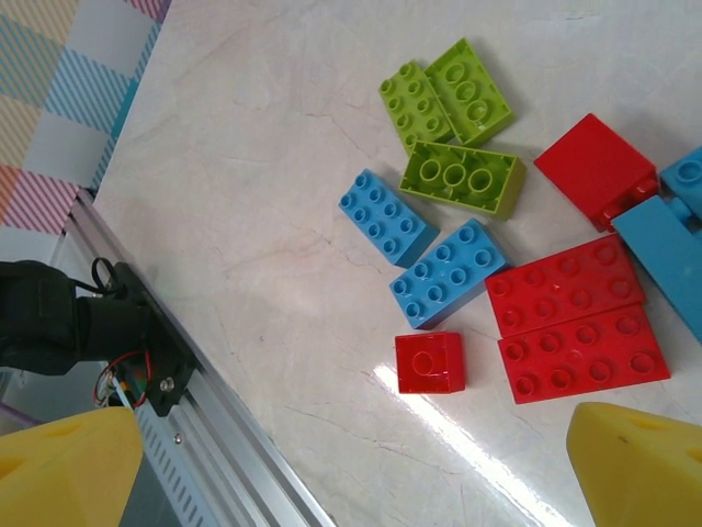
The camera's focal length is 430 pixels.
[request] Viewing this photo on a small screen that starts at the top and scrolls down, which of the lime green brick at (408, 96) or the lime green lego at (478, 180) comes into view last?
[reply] the lime green lego
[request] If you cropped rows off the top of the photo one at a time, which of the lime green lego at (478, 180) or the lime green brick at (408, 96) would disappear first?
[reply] the lime green brick
